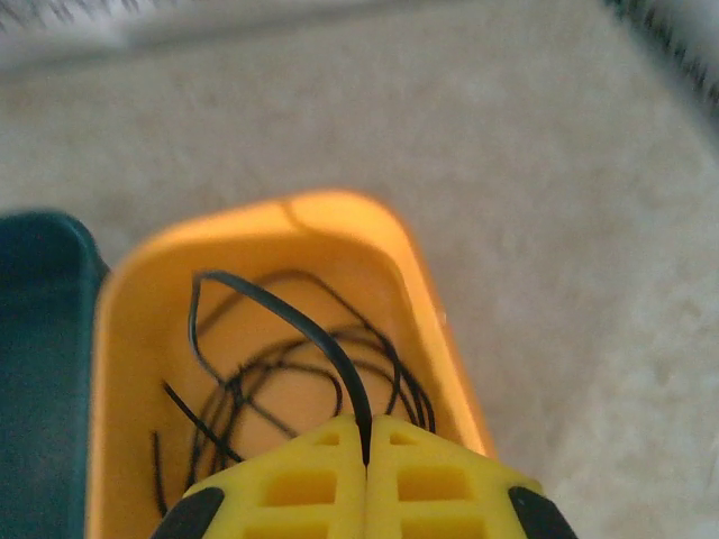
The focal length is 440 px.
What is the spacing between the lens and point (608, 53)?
1.252 ft

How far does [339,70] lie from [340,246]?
0.666 ft

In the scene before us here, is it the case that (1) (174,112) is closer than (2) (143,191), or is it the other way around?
(2) (143,191)

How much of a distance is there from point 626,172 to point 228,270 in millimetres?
289

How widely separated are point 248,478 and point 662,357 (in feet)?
0.890

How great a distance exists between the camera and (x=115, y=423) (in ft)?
0.657

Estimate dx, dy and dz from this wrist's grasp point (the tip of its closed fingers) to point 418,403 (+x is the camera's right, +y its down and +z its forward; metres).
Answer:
(0.032, 0.037, 0.152)

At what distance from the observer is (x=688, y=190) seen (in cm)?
30.9

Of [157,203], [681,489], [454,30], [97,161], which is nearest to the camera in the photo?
[681,489]

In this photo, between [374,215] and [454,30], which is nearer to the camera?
[374,215]

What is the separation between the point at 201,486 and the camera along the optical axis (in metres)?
0.065

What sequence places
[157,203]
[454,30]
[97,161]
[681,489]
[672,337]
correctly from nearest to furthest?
1. [681,489]
2. [672,337]
3. [157,203]
4. [97,161]
5. [454,30]

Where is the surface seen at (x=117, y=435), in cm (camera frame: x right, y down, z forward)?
(-11.1, 7.3, 20.0)

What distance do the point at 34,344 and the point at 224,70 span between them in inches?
10.84

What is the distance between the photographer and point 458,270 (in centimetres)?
29.1

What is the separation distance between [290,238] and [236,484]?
0.207 meters

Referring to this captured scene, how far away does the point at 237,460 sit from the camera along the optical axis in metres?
0.238

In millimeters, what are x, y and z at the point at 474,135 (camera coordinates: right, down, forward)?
(90, -109, 346)

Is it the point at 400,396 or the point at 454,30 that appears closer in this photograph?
the point at 400,396

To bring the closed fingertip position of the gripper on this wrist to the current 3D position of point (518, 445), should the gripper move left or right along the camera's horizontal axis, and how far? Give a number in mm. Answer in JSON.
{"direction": "right", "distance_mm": 86}

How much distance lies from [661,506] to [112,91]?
1.655 feet

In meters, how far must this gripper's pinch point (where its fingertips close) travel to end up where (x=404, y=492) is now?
0.023

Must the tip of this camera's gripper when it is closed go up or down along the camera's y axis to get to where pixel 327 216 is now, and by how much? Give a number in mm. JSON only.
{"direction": "up", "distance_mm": 69}

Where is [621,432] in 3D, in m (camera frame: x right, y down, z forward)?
(0.143, 0.086, 0.238)

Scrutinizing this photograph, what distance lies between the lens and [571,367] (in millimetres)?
256

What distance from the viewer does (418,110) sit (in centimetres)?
36.2

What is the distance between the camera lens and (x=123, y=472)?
0.643 ft
